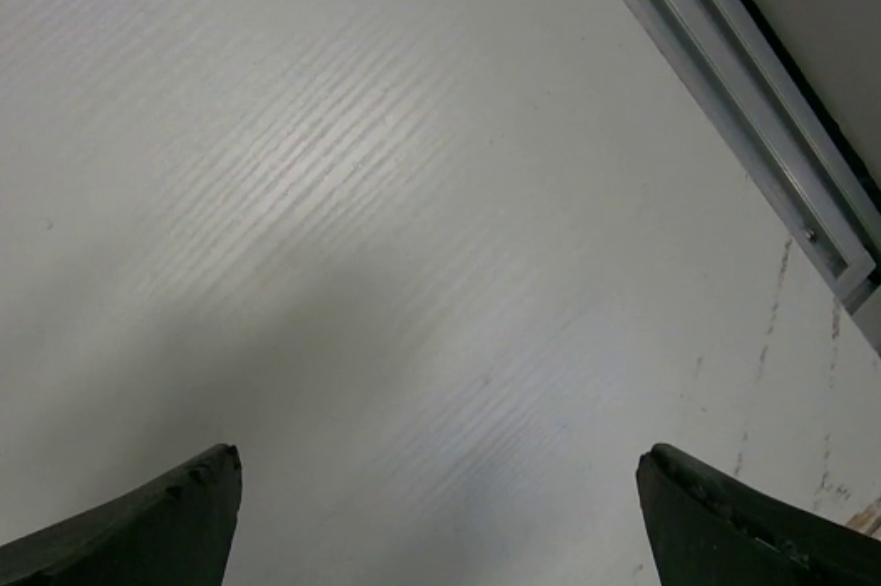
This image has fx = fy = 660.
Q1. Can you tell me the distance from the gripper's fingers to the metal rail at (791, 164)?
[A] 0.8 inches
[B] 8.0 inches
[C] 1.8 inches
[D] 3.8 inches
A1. B

